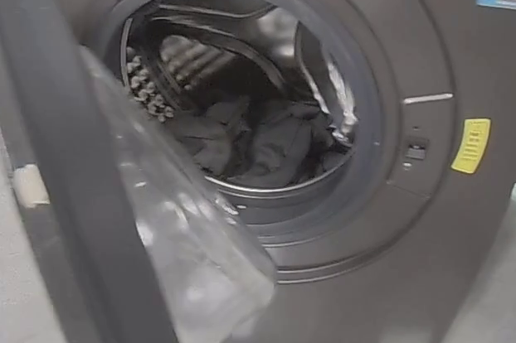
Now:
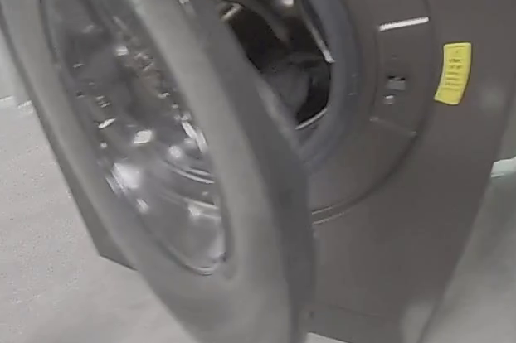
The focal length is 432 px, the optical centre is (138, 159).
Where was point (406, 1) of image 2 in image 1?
[433, 78]
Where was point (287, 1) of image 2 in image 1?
[287, 51]
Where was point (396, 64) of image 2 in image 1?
[417, 134]
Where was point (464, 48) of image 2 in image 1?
[483, 123]
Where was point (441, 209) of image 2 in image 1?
[447, 264]
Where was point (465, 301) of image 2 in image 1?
[452, 339]
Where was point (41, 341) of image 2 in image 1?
out of view
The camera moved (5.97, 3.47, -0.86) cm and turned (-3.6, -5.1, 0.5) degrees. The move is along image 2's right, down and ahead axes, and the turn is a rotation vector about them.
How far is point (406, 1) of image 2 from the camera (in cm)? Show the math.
Match in image 1: (433, 78)
Lens distortion: too large to triangulate
Estimated depth ≈ 28.7 cm
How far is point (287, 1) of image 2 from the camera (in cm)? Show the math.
Match in image 1: (287, 51)
Lens distortion: too large to triangulate
Estimated depth ≈ 61.2 cm
